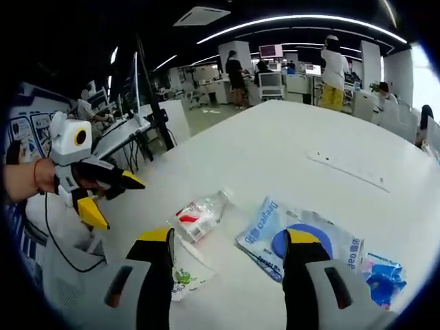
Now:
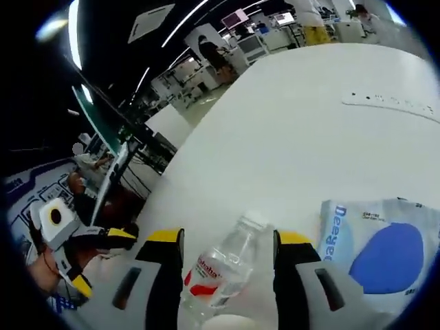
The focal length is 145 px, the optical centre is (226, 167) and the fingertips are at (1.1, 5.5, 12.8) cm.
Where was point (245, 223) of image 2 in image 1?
[223, 193]
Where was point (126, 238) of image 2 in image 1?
[137, 183]
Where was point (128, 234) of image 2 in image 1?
[139, 180]
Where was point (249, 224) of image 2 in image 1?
[225, 194]
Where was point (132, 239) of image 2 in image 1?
[141, 185]
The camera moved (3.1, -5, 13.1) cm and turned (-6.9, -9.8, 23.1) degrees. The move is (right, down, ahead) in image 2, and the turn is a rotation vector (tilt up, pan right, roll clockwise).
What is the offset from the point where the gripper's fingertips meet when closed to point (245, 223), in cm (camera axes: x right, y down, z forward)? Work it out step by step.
In image 1: (223, 193)
Lens distortion: small
With the camera's turn undone = (223, 193) rotated by (6.9, 9.8, -23.1) degrees = (254, 170)
Parallax in y = 170 - 223 = -53 px
Pixels from centre = 170 - 167 = 3 px
Depth = (focal length * move down - pixels from centre * move ahead) / parallax = (145 * (-5) - 3 * 13.1) / (-53) = (-725 - 39.3) / (-53) = -764.3 / (-53) = 14.4 cm
Right of the camera: about 1.9 cm
Down from the camera: about 5.9 cm
Offset = (right, down, depth) - fingertips = (1.9, 5.9, 14.4) - (1.1, 5.5, 12.8) = (0.8, 0.4, 1.6) cm
Between the fingers? no
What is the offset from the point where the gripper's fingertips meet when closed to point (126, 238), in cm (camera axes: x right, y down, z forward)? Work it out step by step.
In image 1: (137, 183)
Lens distortion: too large to triangulate
Estimated depth: about 14.8 cm
Right of the camera: about -14.1 cm
Down from the camera: about 10.1 cm
Offset = (right, down, depth) - fingertips = (-14.1, 10.1, 14.8) - (1.1, 5.5, 12.8) = (-15.2, 4.6, 2.0) cm
Between the fingers? no
